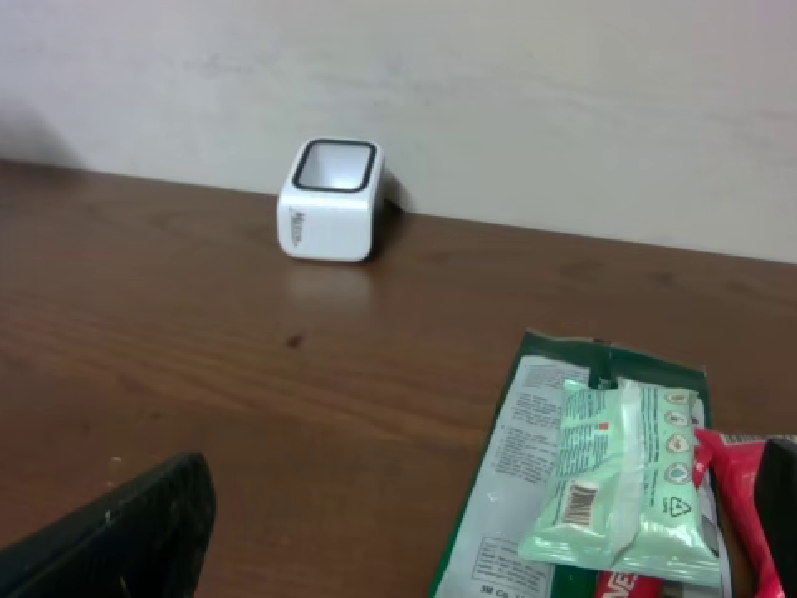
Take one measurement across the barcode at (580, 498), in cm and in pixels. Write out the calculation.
Actual size ≈ 2.0 cm
Opposite edges: (576, 523), (583, 484)
Size in the image = √((583 − 576)² + (523 − 484)²) = 40 px
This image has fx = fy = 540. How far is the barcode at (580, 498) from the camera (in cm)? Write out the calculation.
Depth = focal length × actual size / size in the image = 540 × 2.0 / 40 = 27.0 cm
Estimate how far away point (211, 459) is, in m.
0.307
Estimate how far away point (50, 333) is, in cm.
39.5
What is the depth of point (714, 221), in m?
0.582
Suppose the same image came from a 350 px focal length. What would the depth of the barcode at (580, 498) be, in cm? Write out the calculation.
Depth = focal length × actual size / size in the image = 350 × 2.0 / 40 = 17.5 cm
